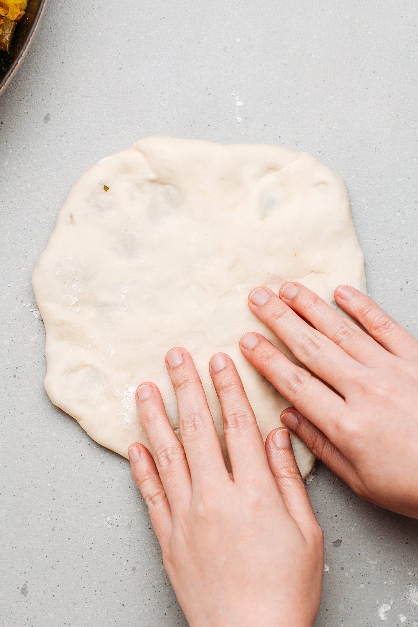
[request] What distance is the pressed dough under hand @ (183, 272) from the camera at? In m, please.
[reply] about 0.321 m
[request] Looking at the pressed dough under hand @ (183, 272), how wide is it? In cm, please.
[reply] about 21.0 cm
